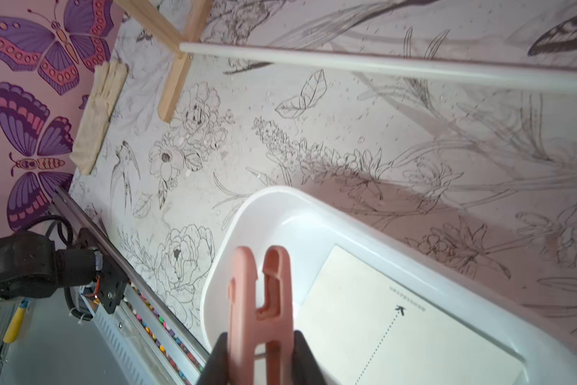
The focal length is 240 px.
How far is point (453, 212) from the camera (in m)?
0.194
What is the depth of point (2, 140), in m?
0.529
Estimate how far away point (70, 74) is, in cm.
57.5
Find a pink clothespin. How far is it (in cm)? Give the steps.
Pixel: (264, 325)
Endpoints: (228, 336), (293, 336)
Apparent size = 293 - 228 = 65 px
Physical size ≈ 2.2 cm
Depth = focal length × physical size / apparent size = 240 × 2.2 / 65 = 8.1 cm
